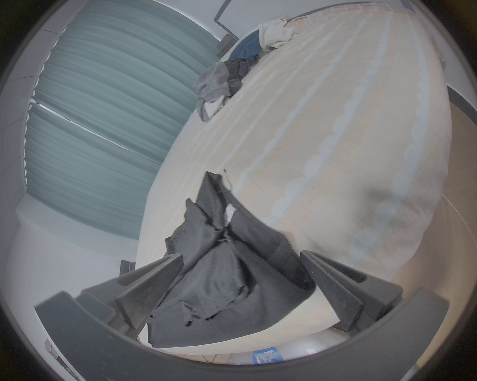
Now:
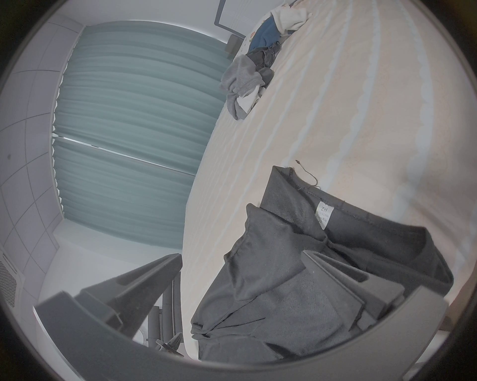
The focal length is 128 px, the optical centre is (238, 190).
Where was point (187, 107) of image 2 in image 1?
[166, 96]
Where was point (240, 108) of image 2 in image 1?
[205, 112]
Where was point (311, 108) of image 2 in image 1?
[248, 127]
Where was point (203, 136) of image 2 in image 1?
[175, 127]
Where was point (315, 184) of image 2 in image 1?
[230, 190]
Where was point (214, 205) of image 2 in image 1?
[169, 197]
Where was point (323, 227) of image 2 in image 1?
[227, 222]
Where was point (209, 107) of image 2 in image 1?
[187, 100]
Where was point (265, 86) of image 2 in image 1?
[230, 97]
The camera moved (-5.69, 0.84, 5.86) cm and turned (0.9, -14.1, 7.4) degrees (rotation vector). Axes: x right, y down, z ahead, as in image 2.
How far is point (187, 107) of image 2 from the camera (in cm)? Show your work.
Match in image 1: (166, 96)
Lens distortion: too large to triangulate
Depth by eye: about 127.0 cm
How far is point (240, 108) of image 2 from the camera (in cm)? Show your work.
Match in image 1: (205, 112)
Lens distortion: too large to triangulate
Depth by eye: about 40.7 cm
